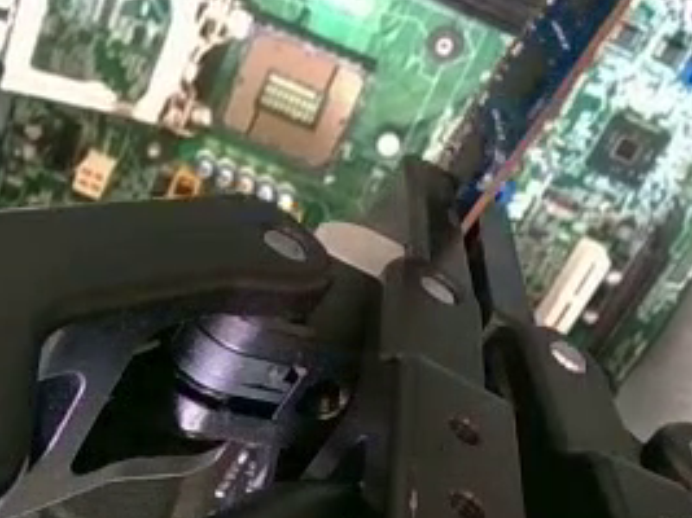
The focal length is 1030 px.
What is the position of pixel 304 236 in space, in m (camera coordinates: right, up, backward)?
(-0.005, 0.002, -0.117)

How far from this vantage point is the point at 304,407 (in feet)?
0.367

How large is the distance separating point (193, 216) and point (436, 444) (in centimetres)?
3.8

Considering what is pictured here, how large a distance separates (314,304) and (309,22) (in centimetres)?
23.5

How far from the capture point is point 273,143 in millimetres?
352

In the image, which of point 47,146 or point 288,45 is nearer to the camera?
point 288,45

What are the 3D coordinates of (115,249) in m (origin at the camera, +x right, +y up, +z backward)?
(-0.022, 0.001, -0.098)

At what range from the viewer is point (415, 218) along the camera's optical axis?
0.141 m

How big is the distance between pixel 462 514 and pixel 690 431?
47 mm

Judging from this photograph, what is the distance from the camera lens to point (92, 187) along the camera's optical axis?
35.4 centimetres

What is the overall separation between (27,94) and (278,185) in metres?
0.089

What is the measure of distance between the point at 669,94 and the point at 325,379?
256mm

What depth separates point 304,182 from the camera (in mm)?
360

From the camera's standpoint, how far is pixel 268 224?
0.115 m

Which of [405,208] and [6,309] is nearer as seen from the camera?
[6,309]

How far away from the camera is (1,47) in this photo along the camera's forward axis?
0.317 metres

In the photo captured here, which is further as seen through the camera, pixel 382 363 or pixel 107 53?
pixel 107 53

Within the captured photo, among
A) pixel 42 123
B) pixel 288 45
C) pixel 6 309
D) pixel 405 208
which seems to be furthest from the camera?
pixel 42 123

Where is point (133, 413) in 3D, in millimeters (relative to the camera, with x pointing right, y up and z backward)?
(-22, -16, -106)

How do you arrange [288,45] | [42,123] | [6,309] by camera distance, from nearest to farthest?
[6,309], [288,45], [42,123]

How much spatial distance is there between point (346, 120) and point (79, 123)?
0.300ft

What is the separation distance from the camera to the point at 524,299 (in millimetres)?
136

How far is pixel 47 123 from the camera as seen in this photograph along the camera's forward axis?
35.5cm
